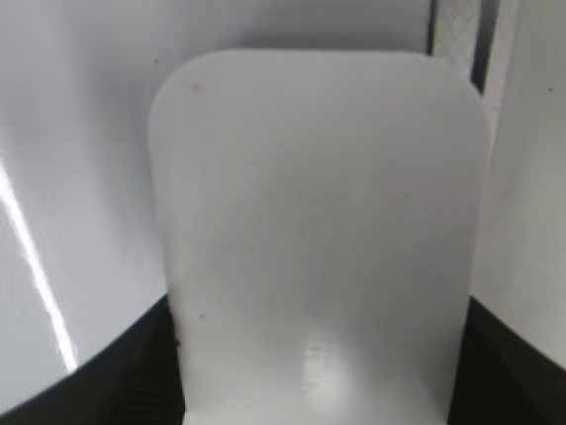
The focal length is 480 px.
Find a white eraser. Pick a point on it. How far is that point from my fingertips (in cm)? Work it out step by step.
Where the fingertips would meet: at (314, 321), depth ≈ 12.1 cm
White eraser: at (318, 257), depth ≈ 9.8 cm
Forward = object depth - fingertip depth = 9.8 - 12.1 = -2.3 cm
Right of the fingertips ≈ 0.1 cm
Down from the fingertips ≈ -1.8 cm
Straight-line distance = sqrt(forward^2 + right^2 + down^2) = sqrt((-2.3)^2 + 0.1^2 + (-1.8)^2) = 2.9 cm
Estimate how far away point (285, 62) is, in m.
0.085
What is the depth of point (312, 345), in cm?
10.6
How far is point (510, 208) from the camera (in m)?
0.145
